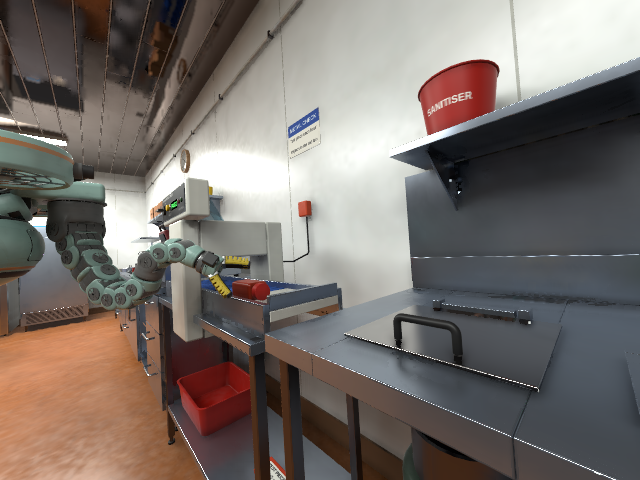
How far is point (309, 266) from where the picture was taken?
5.003 feet

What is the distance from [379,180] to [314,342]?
2.810ft

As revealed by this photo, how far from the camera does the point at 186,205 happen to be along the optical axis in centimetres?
89.6

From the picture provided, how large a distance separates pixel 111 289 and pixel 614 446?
101.1 centimetres

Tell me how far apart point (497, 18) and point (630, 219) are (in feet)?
2.325

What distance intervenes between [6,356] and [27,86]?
3.058 meters

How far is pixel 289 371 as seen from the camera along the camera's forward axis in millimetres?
536

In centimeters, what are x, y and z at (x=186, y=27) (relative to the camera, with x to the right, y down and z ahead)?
(-108.4, -172.6, 204.9)

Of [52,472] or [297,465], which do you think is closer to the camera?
[297,465]

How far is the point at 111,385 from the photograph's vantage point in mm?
2136

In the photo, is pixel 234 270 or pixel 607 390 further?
pixel 234 270

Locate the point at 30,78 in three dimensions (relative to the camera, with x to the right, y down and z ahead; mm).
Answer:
(-2876, -1604, 2506)

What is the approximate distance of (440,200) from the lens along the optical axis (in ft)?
3.103

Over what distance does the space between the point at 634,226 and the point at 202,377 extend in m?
1.925

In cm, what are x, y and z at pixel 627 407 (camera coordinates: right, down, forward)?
(31.2, 17.0, 25.6)

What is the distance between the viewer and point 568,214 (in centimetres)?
69.4

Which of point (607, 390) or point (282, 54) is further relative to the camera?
point (282, 54)

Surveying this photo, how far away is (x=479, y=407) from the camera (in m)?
0.269

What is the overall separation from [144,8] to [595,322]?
2.972 m

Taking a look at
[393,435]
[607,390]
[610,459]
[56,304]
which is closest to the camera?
[610,459]

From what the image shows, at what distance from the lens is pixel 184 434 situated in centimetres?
118.8

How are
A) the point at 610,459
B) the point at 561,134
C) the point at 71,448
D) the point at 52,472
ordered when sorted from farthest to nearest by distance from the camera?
the point at 71,448
the point at 52,472
the point at 561,134
the point at 610,459

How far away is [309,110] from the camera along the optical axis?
148.9 cm
